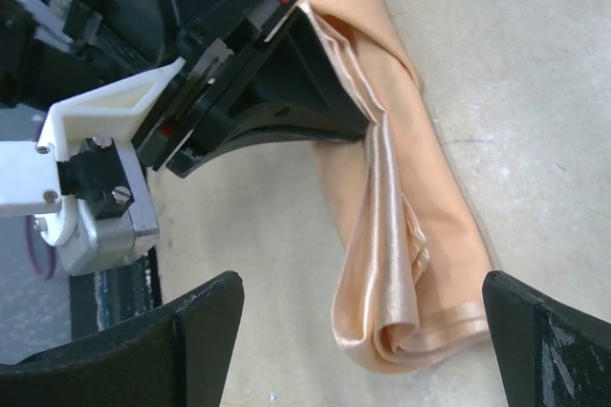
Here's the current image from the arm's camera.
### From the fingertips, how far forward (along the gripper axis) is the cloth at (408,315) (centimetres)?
0.7 centimetres

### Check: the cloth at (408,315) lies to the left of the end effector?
No

